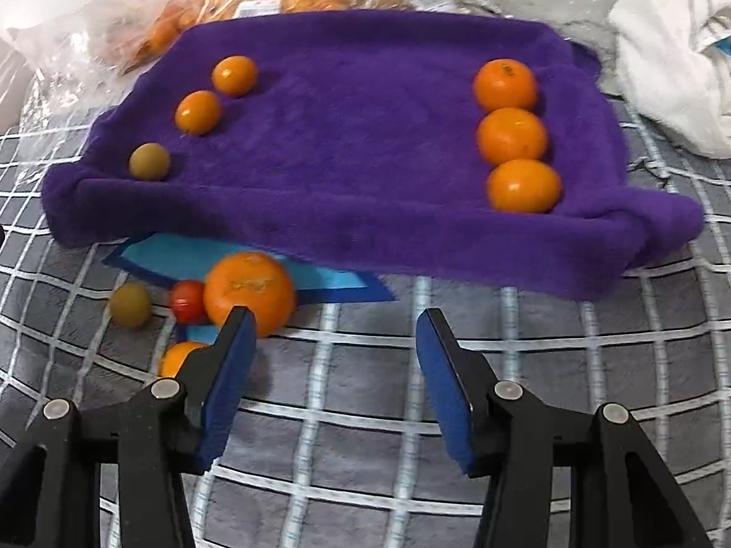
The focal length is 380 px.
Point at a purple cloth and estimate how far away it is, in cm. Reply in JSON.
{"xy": [349, 163], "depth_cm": 22.7}
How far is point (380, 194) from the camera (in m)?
0.210
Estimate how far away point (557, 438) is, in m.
0.059
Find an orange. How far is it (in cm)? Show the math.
Location: (252, 280)
Opposite edges: (206, 279), (296, 304)
Apparent size = √((296 - 206)² + (304 - 279)²) = 93 px
Physical size ≈ 4.3 cm
Distance from the camera = focal length × physical size / apparent size = 380 × 4.3 / 93 = 17.6 cm
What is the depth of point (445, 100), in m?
0.250
